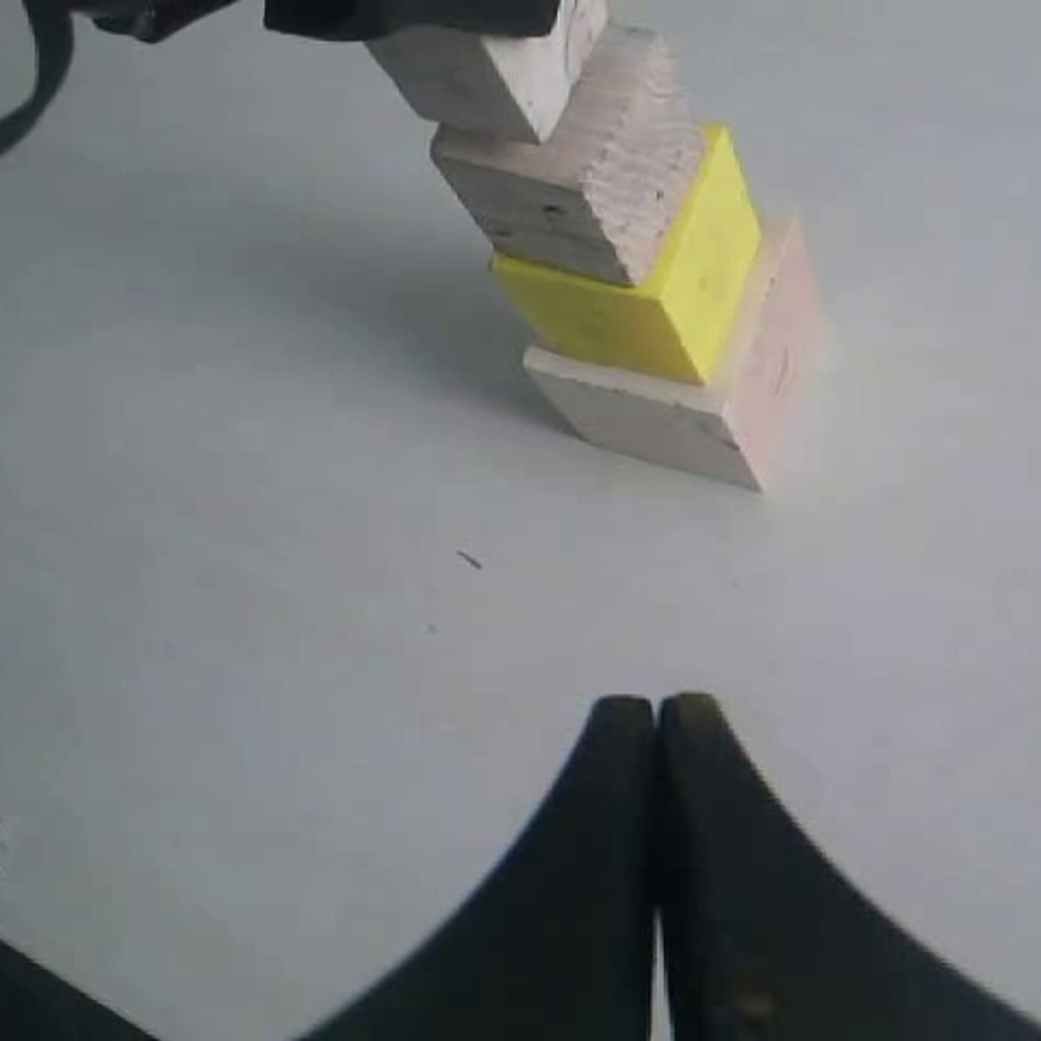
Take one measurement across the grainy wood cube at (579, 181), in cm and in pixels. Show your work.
True size ≈ 6.7 cm
Opposite edges: (489, 237), (690, 113)
Apparent size = sqrt((690 - 489)^2 + (237 - 113)^2) = 236 px
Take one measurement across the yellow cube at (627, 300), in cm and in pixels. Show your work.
True size ≈ 8.2 cm
Opposite edges: (549, 348), (757, 223)
Apparent size = sqrt((757 - 549)^2 + (348 - 223)^2) = 243 px
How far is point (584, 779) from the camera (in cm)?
9.5
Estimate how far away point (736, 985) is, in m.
0.066
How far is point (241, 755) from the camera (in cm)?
45.3
